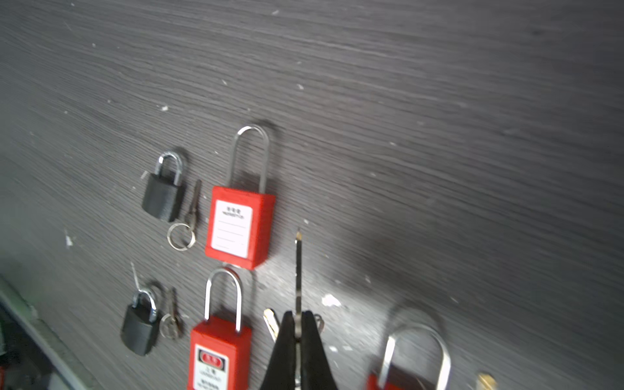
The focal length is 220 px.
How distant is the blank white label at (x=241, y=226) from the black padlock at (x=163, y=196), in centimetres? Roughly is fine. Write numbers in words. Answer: eight centimetres
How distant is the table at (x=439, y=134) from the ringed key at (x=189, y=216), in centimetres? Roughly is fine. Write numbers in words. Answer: eighteen centimetres
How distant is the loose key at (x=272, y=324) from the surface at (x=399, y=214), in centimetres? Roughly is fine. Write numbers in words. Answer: eleven centimetres
